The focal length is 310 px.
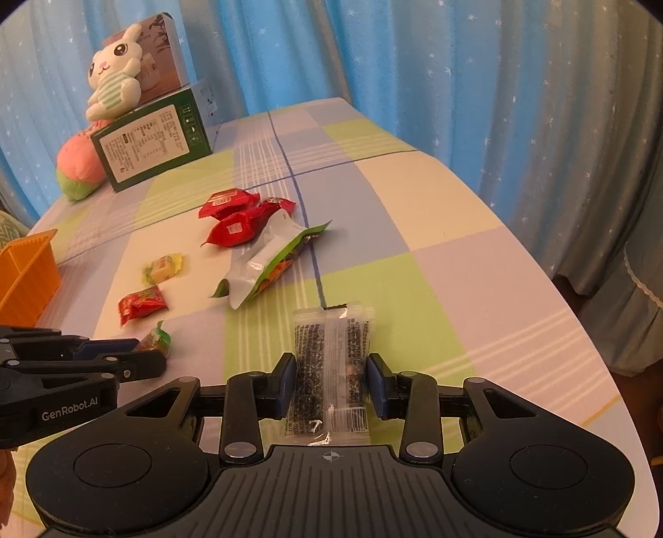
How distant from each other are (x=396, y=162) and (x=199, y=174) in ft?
0.922

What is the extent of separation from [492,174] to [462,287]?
32.30 inches

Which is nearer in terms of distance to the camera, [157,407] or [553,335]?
[157,407]

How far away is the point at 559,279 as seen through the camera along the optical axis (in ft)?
3.545

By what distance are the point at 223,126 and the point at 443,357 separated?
26.15 inches

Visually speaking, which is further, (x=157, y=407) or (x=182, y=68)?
(x=182, y=68)

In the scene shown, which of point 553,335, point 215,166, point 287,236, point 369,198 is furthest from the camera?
point 215,166

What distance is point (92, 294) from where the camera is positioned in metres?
0.267

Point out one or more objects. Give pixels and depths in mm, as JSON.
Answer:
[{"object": "pink plush toy", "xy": [77, 166], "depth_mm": 413}, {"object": "plush rabbit", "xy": [114, 79], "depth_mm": 341}]

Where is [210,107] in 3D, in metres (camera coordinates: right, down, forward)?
(-0.242, -0.358, 0.511)

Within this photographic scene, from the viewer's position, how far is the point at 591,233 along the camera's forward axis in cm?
85.9

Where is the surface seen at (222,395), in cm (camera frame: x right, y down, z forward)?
(-3.3, 3.4, 8.7)

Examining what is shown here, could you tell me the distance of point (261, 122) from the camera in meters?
0.557

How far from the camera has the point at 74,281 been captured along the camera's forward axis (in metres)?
0.291

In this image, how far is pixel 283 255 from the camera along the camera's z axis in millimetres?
229

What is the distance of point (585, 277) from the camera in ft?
3.120

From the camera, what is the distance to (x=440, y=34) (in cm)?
49.9

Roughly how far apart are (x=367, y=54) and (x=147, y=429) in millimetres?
817
